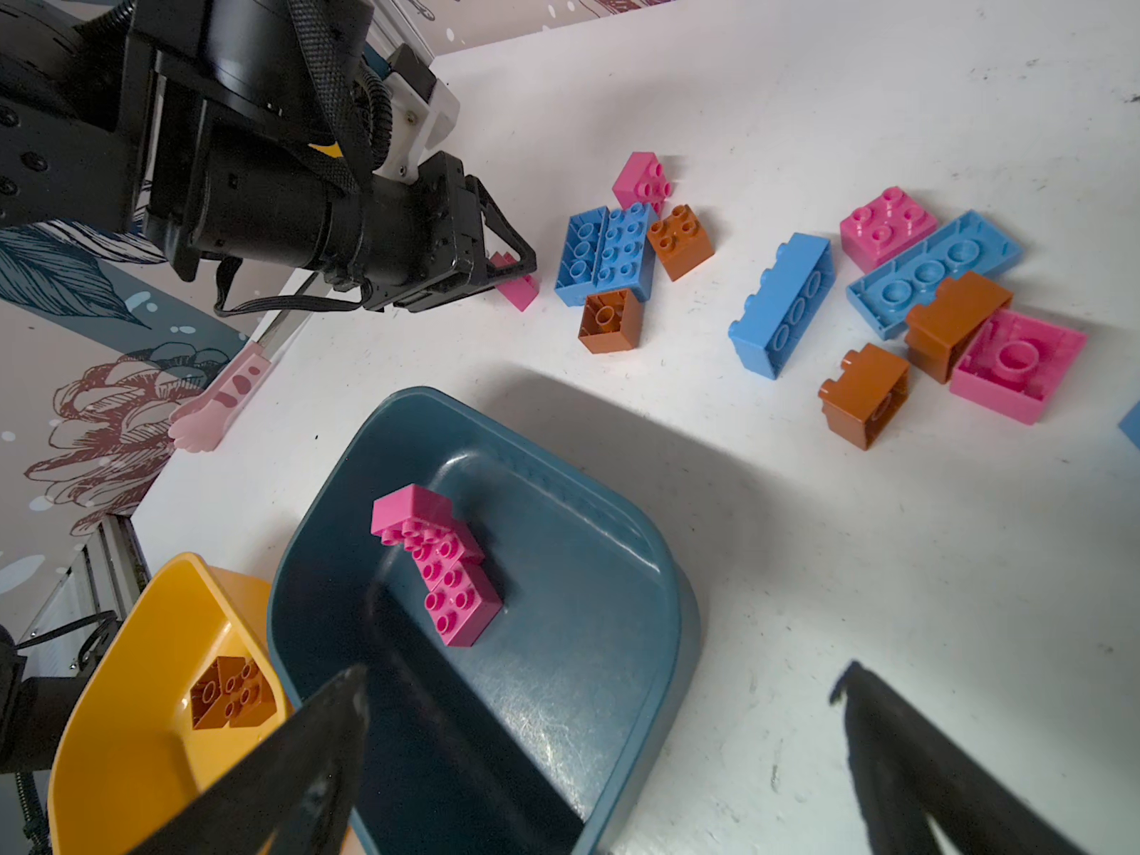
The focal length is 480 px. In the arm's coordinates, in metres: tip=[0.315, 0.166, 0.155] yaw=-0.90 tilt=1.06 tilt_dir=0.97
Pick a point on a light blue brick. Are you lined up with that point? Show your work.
Light blue brick: at (615, 265)
Going straight down, the gripper lands at: (759, 702)
Offset right in the image ≈ -0.050 m
Offset up in the image ≈ 0.240 m
Image right, in the arm's axes = (cos(yaw), sin(yaw)) = (cos(-0.90), sin(-0.90)) = (0.622, -0.783)
Image up, in the arm's axes = (-sin(yaw), cos(yaw)) = (0.783, 0.622)
Move = offset right · image right + offset up · image up = -0.050 · (0.622, -0.783) + 0.240 · (0.783, 0.622) = (0.157, 0.188) m
New position = tip + move = (0.315, 0.166) + (0.157, 0.188) = (0.472, 0.354) m
Distance to move = √(0.157² + 0.188²) = 0.245 m
Lined up (within 0.02 m)? 0.245 ≥ 0.02, so no
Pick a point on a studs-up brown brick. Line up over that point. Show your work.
Studs-up brown brick: at (862, 399)
Going straight down, the gripper lands at: (759, 702)
Offset right in the image ≈ 0.066 m
Offset up in the image ≈ 0.103 m
Image right, in the arm's axes = (cos(yaw), sin(yaw)) = (cos(-0.90), sin(-0.90)) = (0.622, -0.783)
Image up, in the arm's axes = (-sin(yaw), cos(yaw)) = (0.783, 0.622)
Move = offset right · image right + offset up · image up = 0.066 · (0.622, -0.783) + 0.103 · (0.783, 0.622) = (0.122, 0.012) m
New position = tip + move = (0.315, 0.166) + (0.122, 0.012) = (0.437, 0.178) m
Distance to move = √(0.122² + 0.012²) = 0.123 m
Lined up to begin with (within 0.02 m)? 0.123 ≥ 0.02, so no
